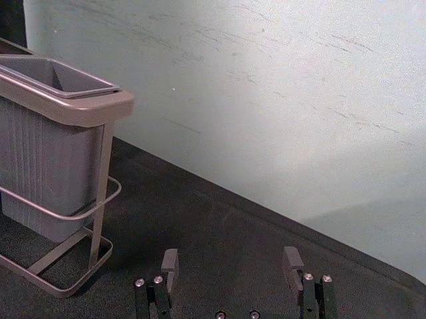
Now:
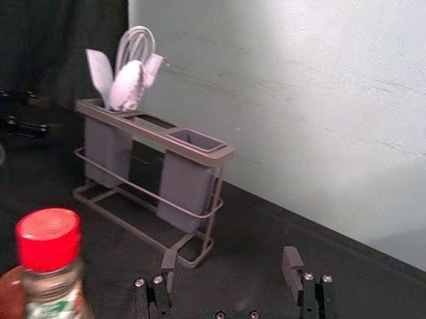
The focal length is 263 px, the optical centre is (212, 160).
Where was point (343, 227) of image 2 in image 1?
[286, 204]
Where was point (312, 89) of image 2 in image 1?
[263, 43]
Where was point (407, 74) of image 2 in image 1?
[369, 31]
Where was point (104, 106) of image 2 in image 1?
out of view
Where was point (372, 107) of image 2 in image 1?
[328, 69]
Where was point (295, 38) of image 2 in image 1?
out of view
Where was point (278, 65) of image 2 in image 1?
[224, 9]
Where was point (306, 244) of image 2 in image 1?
[249, 238]
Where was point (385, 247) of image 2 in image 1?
[327, 224]
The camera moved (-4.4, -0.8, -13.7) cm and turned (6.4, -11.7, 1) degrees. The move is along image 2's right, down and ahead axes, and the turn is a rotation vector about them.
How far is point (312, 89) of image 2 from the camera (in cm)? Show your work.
Same point in image 1: (263, 43)
Lens distortion: small
Without the rotation = (263, 43) rotated by (-6.4, 11.7, -1) degrees = (316, 69)
Disparity in y = 69 − 89 = -20 px
Pixels from centre = 69 − 160 = -91 px
Depth = (focal length × move down − pixels from centre × move ahead) / disparity = (263 × (-0.8) − (-91) × (-13.7)) / (-20) = (-210.4 − 1246.7) / (-20) = -1457.1 / (-20) = 72.9 cm
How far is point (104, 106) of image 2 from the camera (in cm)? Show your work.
Same point in image 1: out of view, so can't triangulate
Depth by eye ≈ 40.1 cm
